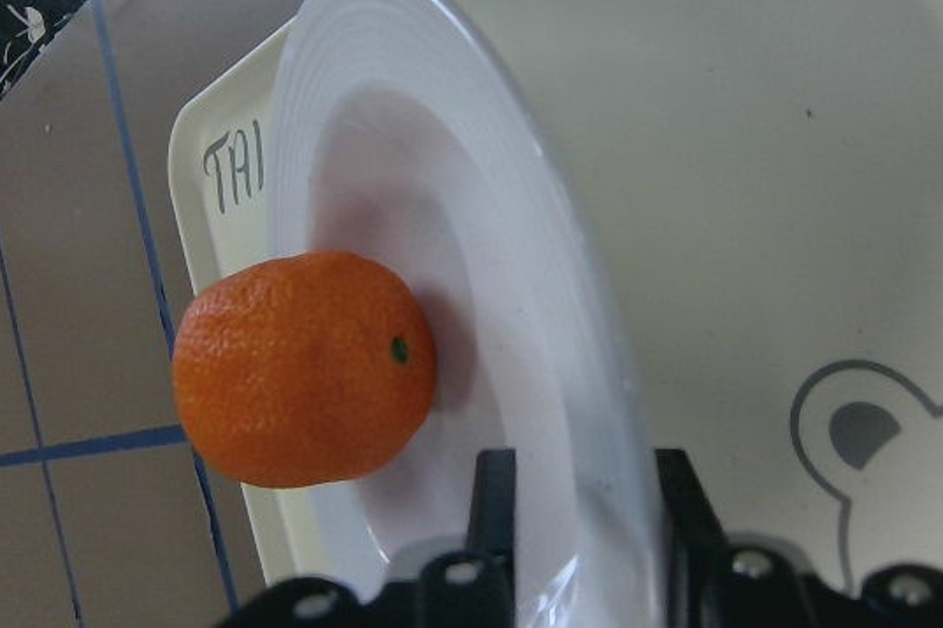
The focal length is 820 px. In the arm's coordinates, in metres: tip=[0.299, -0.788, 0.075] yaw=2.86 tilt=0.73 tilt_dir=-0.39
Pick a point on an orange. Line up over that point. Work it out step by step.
Orange: at (302, 355)
Going straight down, the gripper lands at: (580, 500)
Offset right in the image ≈ -0.082 m
Offset up in the image ≈ 0.020 m
Image right, in the arm's axes = (cos(yaw), sin(yaw)) = (cos(2.86), sin(2.86)) = (-0.961, 0.278)
Image up, in the arm's axes = (-sin(yaw), cos(yaw)) = (-0.278, -0.961)
Move = offset right × image right + offset up × image up = -0.082 × (-0.961, 0.278) + 0.020 × (-0.278, -0.961) = (0.073, -0.042) m
Goal = tip + move = (0.299, -0.788) + (0.073, -0.042) = (0.372, -0.830) m
Distance to move = √(0.073² + (-0.042)²) = 0.084 m
Lined up before moving (within 0.02 m)? 0.084 ≥ 0.02, so no
